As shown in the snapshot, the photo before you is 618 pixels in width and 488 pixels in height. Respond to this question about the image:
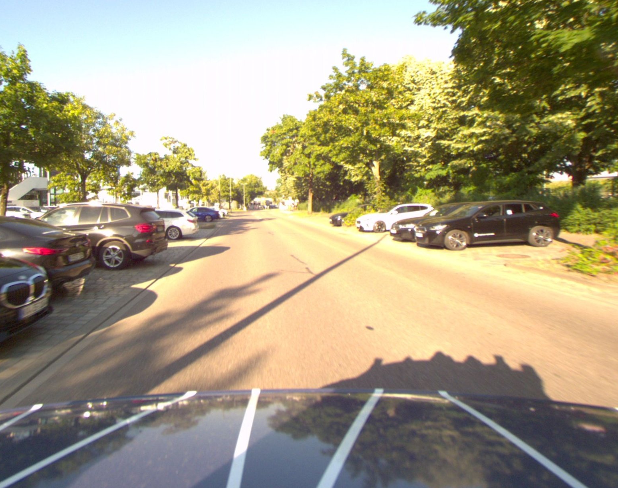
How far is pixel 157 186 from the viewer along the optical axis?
40.3m

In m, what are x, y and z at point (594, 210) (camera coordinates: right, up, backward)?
(10.73, 1.39, -15.66)

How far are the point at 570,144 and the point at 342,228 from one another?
11773 mm

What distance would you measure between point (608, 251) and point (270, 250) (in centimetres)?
877

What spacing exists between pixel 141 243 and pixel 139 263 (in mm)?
495

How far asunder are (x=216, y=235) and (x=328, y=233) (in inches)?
250

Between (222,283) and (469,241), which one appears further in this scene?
(469,241)

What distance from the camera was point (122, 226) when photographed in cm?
823

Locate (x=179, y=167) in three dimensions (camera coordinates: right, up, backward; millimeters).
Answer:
(-9065, 5321, -23911)

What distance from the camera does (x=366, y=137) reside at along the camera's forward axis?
875 inches

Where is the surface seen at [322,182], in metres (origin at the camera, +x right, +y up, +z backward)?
(1.49, 8.35, -49.16)

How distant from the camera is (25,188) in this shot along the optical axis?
32.0m

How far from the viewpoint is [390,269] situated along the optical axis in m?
9.75

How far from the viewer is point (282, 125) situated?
1699 inches

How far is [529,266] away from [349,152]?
626 inches

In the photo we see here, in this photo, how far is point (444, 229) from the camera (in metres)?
12.3

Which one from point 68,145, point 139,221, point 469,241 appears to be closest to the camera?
point 139,221

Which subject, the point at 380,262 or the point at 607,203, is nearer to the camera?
the point at 380,262

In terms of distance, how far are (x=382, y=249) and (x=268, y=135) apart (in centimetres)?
3712

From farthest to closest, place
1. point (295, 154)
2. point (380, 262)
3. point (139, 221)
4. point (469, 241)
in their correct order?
point (295, 154), point (469, 241), point (380, 262), point (139, 221)

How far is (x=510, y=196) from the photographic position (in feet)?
67.1

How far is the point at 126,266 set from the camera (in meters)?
8.24

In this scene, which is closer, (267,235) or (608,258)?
(608,258)
